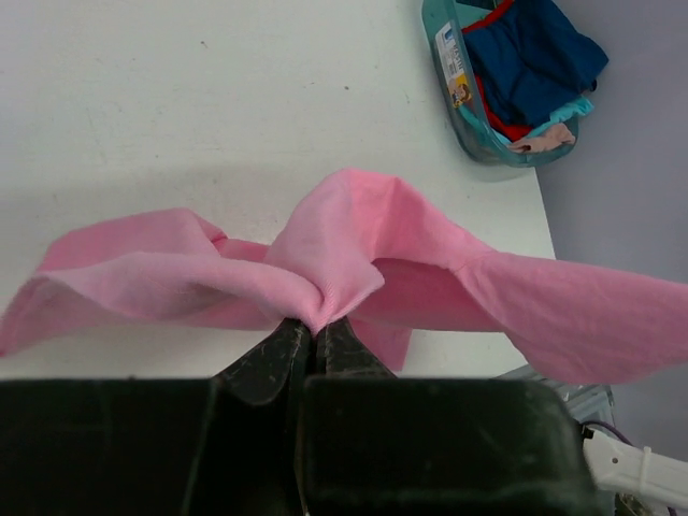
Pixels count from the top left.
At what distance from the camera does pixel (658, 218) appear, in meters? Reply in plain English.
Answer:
The camera is separated from pixel (658, 218) by 0.681 meters.
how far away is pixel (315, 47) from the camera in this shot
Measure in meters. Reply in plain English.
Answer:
Relative to the camera, pixel (315, 47) sits at a depth of 0.605 meters.
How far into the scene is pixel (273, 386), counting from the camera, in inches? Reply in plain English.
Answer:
Pixel (273, 386) lies at roughly 2.9 inches from the camera.
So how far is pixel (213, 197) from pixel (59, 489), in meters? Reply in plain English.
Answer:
A string stretched from pixel (213, 197) to pixel (59, 489) would measure 0.504 meters.
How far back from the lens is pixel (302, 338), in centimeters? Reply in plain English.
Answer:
From the viewpoint of this photo, pixel (302, 338) is 10.8 centimeters away.
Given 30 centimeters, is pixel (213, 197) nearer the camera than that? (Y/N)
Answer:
N.
